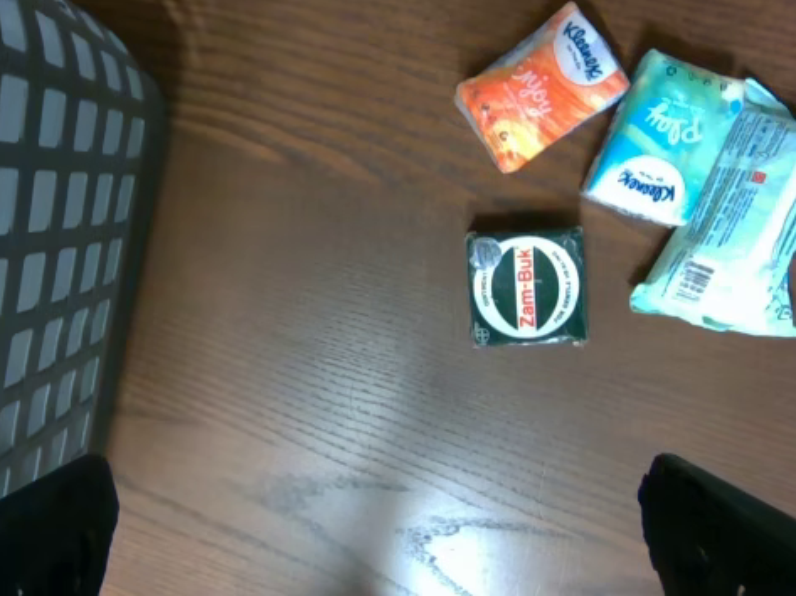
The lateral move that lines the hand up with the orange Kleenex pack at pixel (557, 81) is 9.1 cm right.
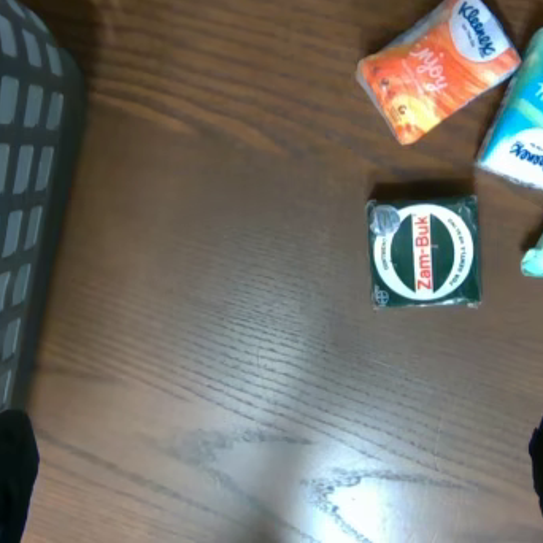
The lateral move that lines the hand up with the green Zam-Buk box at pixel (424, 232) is 8.3 cm right.
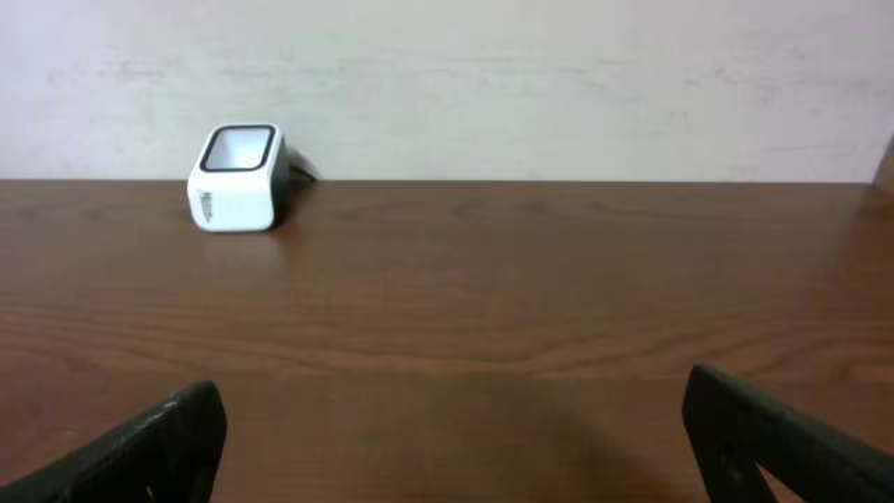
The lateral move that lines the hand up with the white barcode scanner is 21.5 cm left.
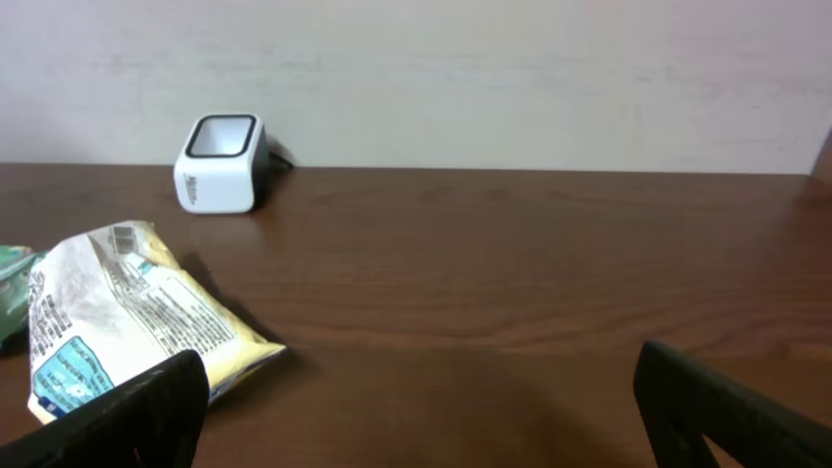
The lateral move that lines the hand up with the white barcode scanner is 21.4 cm left.
